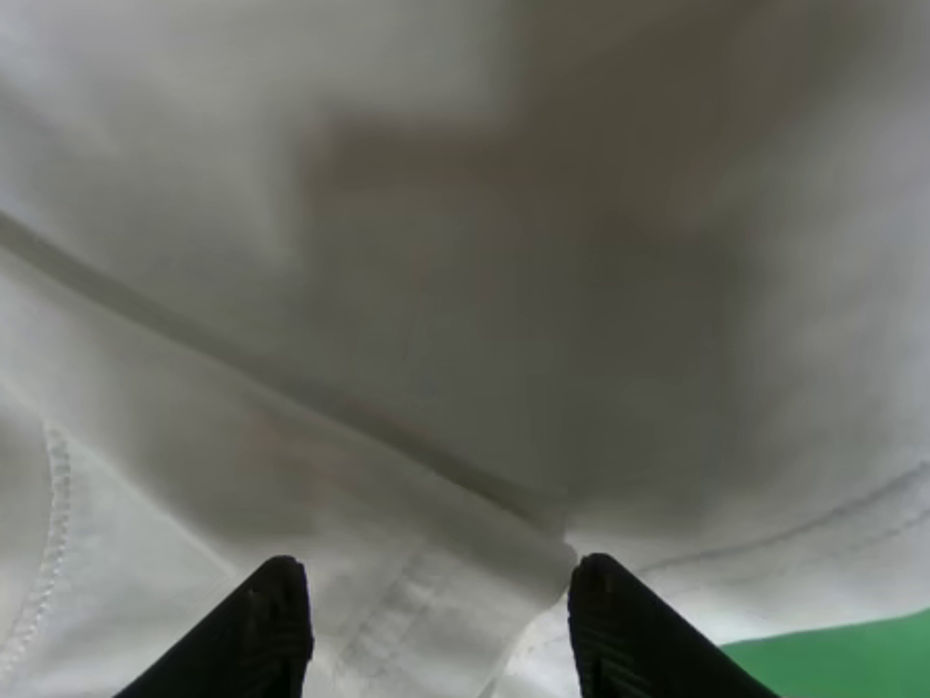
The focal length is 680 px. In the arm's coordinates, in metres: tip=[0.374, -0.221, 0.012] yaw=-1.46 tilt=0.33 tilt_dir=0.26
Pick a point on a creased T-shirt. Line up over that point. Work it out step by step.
Creased T-shirt: at (479, 278)
Going straight down, the gripper lands at: (435, 560)
Offset right in the picture ≈ 0.006 m
Offset up in the picture ≈ 0.044 m
Picture right, in the arm's axes = (cos(yaw), sin(yaw)) = (cos(-1.46), sin(-1.46)) = (0.111, -0.994)
Picture up, in the arm's axes = (-sin(yaw), cos(yaw)) = (0.994, 0.111)
Move = offset right · picture right + offset up · picture up = 0.006 · (0.111, -0.994) + 0.044 · (0.994, 0.111) = (0.044, -0.001) m
Goal = tip + move = (0.374, -0.221) + (0.044, -0.001) = (0.418, -0.222) m
Length of the move = √(0.044² + (-0.001)²) = 0.044 m
Already lined up (within 0.02 m)? 0.044 ≥ 0.02, so no
